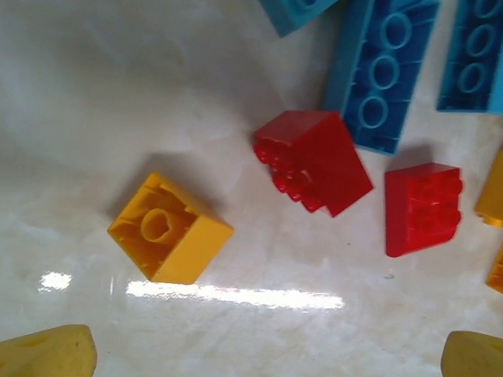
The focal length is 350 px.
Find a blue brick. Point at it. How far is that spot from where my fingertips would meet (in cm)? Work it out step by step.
Where the fingertips would meet: pixel (269, 345), depth ≈ 9.4 cm
Blue brick: pixel (384, 37), depth ≈ 13.8 cm
Ahead = object depth - fingertip depth = 13.8 - 9.4 = 4.4 cm
Right of the fingertips ≈ 4.6 cm
Down from the fingertips ≈ -10.5 cm
Total distance = sqrt(ahead^2 + right^2 + down^2) = sqrt(4.4^2 + 4.6^2 + (-10.5)^2) = 12.3 cm
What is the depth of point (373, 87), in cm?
14.4
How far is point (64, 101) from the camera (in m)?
0.13
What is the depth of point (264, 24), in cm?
14.4
